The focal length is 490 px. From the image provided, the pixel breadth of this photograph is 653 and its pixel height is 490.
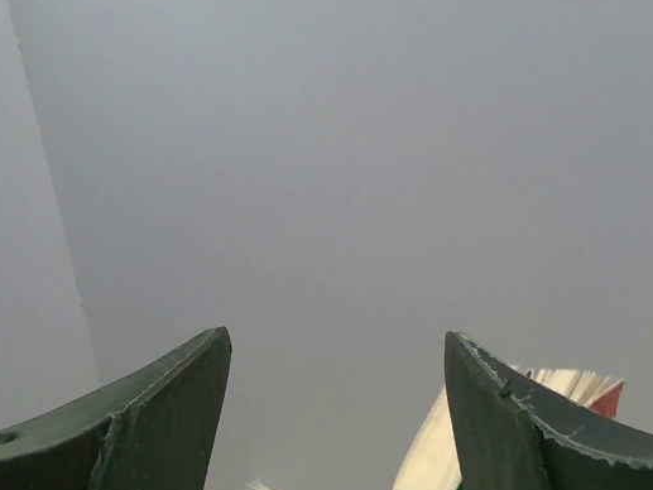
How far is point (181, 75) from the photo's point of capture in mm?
529

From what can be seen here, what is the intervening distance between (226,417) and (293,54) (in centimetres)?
40.9

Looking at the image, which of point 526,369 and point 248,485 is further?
point 248,485

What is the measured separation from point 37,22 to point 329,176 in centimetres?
36.7

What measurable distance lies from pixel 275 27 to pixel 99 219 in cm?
29.5

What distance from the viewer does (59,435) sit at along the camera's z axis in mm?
75

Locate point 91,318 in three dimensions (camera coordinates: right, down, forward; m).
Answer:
(-0.281, 0.089, 0.609)

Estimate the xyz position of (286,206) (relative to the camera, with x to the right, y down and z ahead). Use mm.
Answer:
(-41, -40, 523)

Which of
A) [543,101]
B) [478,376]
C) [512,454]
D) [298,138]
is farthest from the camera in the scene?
[298,138]

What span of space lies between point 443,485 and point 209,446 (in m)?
0.105

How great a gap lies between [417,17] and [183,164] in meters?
0.283

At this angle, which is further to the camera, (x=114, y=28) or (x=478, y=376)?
(x=114, y=28)

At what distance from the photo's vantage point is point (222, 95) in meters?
0.520

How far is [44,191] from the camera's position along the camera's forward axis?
1.915 feet

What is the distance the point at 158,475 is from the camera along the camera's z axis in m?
0.097

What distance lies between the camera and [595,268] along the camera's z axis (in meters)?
0.456

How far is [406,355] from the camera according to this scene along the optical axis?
51.5cm

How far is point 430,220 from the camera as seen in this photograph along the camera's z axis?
1.604 ft

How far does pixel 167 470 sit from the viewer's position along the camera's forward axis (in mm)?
101

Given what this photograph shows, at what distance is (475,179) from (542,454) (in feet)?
1.399

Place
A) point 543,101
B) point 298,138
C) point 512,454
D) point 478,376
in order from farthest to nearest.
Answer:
point 298,138 → point 543,101 → point 478,376 → point 512,454

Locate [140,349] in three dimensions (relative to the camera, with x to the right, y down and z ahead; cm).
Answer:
(-22.0, 12.4, 59.7)
